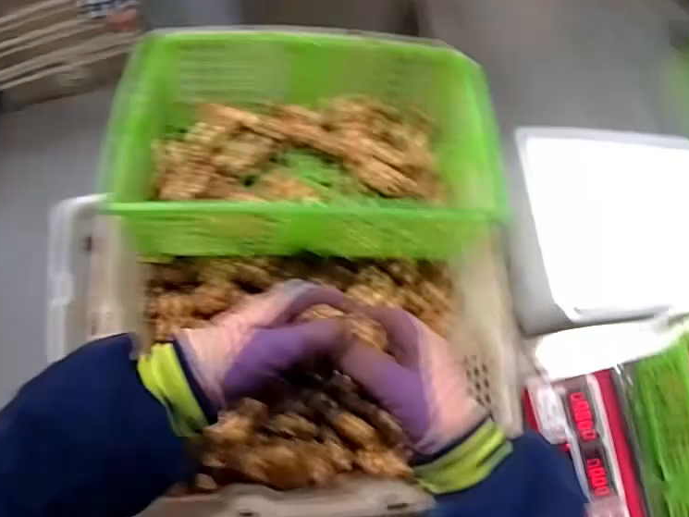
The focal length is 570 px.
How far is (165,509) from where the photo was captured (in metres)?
0.418

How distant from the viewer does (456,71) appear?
0.578m

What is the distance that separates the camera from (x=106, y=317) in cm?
45.0

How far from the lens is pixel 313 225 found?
1.775 ft

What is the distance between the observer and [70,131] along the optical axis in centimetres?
146.7

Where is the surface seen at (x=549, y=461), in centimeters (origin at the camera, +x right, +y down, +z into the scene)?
(13.6, 13.7, 34.8)

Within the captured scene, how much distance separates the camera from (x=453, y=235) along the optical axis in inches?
21.39

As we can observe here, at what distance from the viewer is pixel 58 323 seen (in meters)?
0.620

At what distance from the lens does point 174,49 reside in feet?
1.870

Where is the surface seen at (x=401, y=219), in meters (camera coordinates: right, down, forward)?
(0.055, -0.038, 0.558)

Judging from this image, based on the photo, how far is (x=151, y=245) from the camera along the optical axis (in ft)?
1.734
